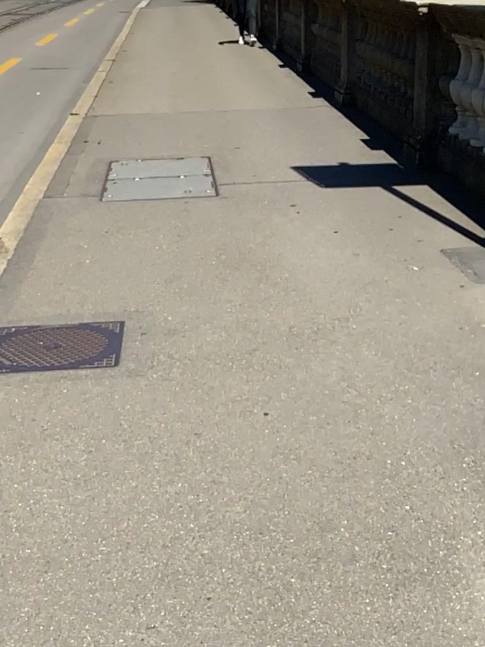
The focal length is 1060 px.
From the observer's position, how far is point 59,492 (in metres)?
2.84

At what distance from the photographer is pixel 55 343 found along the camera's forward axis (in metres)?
3.87

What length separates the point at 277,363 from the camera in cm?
369

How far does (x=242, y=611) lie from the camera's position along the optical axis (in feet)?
7.56

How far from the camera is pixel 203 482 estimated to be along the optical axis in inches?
113

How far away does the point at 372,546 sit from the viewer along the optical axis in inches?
99.3

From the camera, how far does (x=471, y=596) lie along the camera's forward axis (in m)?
2.32

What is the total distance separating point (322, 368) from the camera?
3636 millimetres

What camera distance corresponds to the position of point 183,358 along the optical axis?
3.75 m
